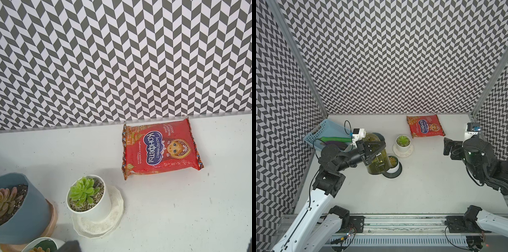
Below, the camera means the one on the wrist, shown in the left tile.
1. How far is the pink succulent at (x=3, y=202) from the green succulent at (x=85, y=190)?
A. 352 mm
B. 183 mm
B
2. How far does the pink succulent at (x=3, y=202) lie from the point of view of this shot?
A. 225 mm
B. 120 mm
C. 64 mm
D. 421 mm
D
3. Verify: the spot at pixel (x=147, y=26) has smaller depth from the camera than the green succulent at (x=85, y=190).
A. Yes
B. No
B
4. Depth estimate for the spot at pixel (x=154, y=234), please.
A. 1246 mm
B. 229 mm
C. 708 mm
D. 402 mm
D
